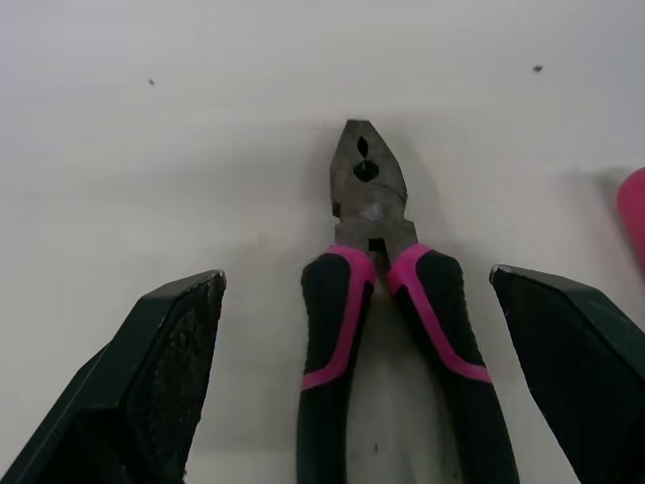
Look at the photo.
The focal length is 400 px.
Input: i need the depth for the surface at (311, 216)
I need it in millimeters. Leave out the unit.
Output: 144
Input: Let me check the distance from the surface at (313, 471) to the surface at (538, 285). I need it in millimeters. Leave out the unit.
Output: 66
Input: For this image, is the surface at (538, 285) less than 30 mm away from the camera?
Output: no
